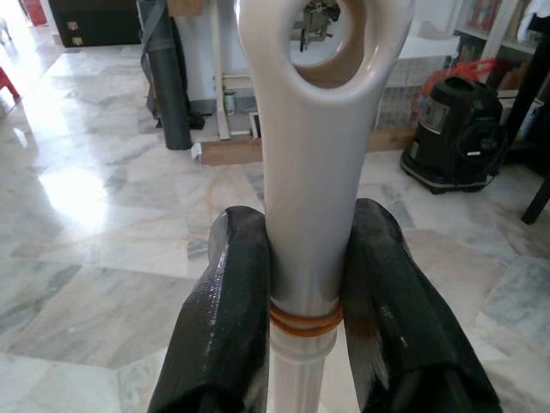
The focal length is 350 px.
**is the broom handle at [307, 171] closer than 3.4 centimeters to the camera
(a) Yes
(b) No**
b

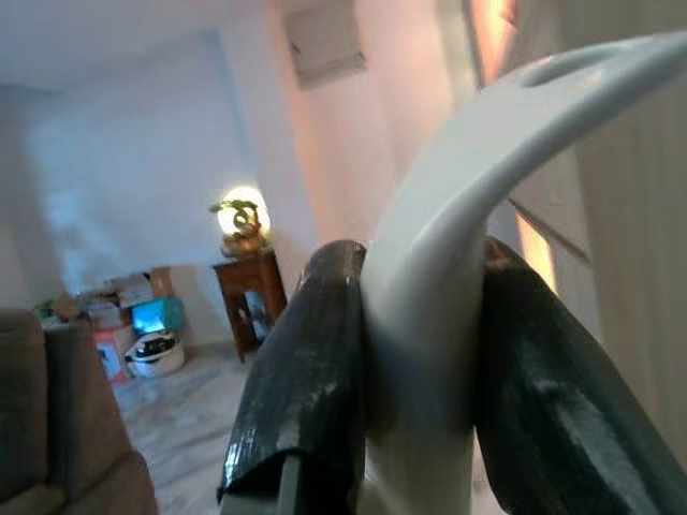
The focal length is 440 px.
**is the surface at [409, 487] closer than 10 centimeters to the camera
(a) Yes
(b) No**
a

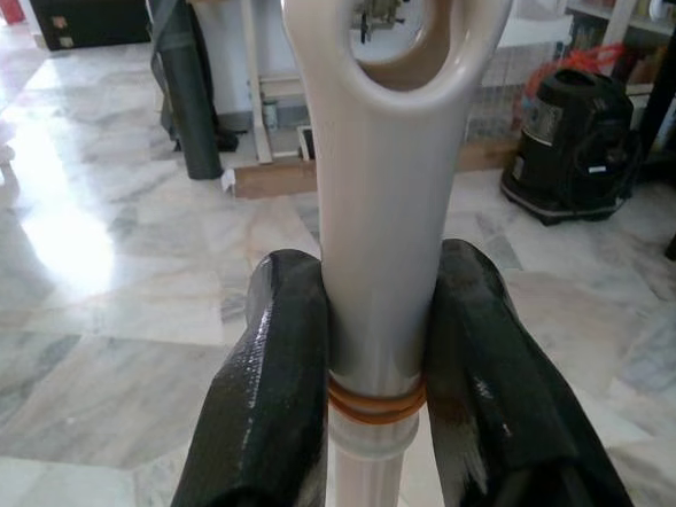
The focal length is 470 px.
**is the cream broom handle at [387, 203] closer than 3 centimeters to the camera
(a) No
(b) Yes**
a

